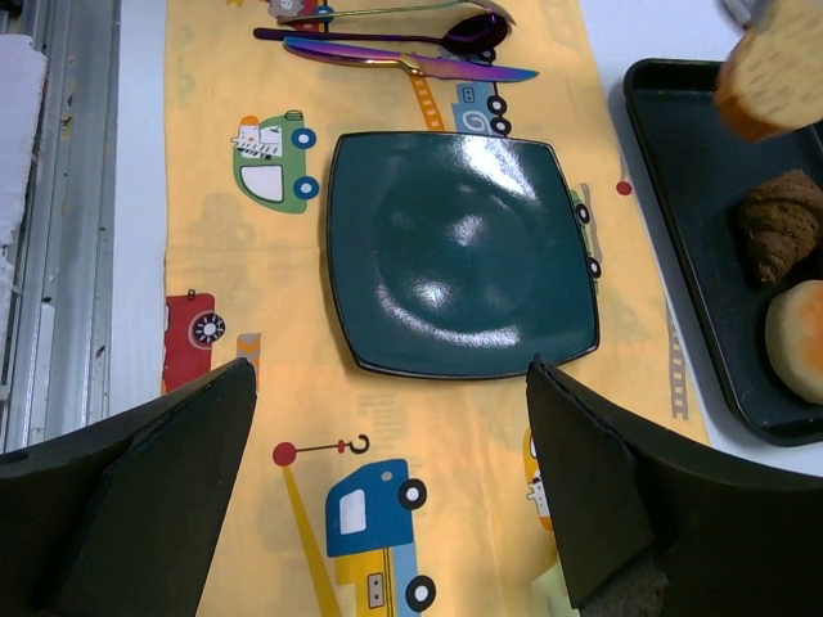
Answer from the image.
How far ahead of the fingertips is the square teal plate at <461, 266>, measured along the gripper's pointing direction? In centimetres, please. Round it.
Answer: 16 cm
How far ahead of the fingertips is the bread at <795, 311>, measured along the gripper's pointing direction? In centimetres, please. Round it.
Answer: 16 cm
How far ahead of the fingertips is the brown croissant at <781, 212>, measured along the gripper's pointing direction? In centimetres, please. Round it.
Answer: 24 cm
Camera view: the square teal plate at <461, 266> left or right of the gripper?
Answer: right
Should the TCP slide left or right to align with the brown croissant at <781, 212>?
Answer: right
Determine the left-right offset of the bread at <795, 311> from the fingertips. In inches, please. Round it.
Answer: right by 12 in
